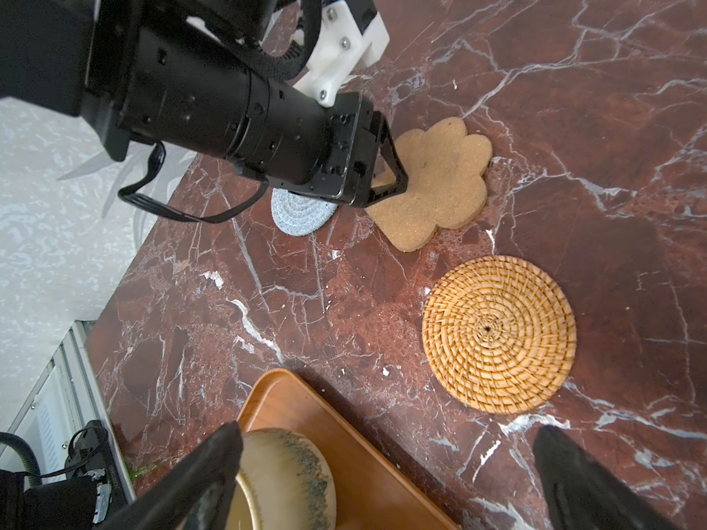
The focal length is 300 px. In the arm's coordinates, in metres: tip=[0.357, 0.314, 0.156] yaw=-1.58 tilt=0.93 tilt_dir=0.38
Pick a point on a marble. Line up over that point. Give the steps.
Marble: at (646, 109)
Going straight down, the gripper lands at: (471, 410)
Gap right in the picture ≈ 0.148 m
Gap up in the picture ≈ 0.192 m
Picture right, in the arm's axes = (cos(yaw), sin(yaw)) = (cos(-1.58), sin(-1.58)) = (-0.009, -1.000)
Picture up, in the arm's axes = (-sin(yaw), cos(yaw)) = (1.000, -0.009)
Move = gap right × picture right + gap up × picture up = 0.148 × (-0.009, -1.000) + 0.192 × (1.000, -0.009) = (0.191, -0.150) m
Goal = tip + move = (0.357, 0.314) + (0.191, -0.150) = (0.548, 0.164) m
Length of the move = √(0.191² + (-0.150)²) = 0.243 m
Lined up already (within 0.02 m)? 0.243 ≥ 0.02, so no
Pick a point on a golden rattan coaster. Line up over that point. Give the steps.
Golden rattan coaster: at (498, 332)
Going straight down, the gripper lands at: (471, 410)
Gap right in the picture ≈ 0.027 m
Gap up in the picture ≈ 0.049 m
Picture right, in the arm's axes = (cos(yaw), sin(yaw)) = (cos(-1.58), sin(-1.58)) = (-0.009, -1.000)
Picture up, in the arm's axes = (-sin(yaw), cos(yaw)) = (1.000, -0.009)
Move = gap right × picture right + gap up × picture up = 0.027 × (-0.009, -1.000) + 0.049 × (1.000, -0.009) = (0.049, -0.027) m
Goal = tip + move = (0.357, 0.314) + (0.049, -0.027) = (0.406, 0.287) m
Length of the move = √(0.049² + (-0.027)²) = 0.056 m
Lined up already (within 0.02 m)? 0.056 ≥ 0.02, so no
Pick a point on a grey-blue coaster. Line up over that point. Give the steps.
Grey-blue coaster: at (301, 214)
Going straight down, the gripper lands at: (471, 410)
Gap right in the picture ≈ -0.167 m
Gap up in the picture ≈ 0.188 m
Picture right, in the arm's axes = (cos(yaw), sin(yaw)) = (cos(-1.58), sin(-1.58)) = (-0.009, -1.000)
Picture up, in the arm's axes = (-sin(yaw), cos(yaw)) = (1.000, -0.009)
Move = gap right × picture right + gap up × picture up = -0.167 × (-0.009, -1.000) + 0.188 × (1.000, -0.009) = (0.190, 0.165) m
Goal = tip + move = (0.357, 0.314) + (0.190, 0.165) = (0.547, 0.479) m
Length of the move = √(0.190² + 0.165²) = 0.252 m
Lined up already (within 0.02 m)? 0.252 ≥ 0.02, so no
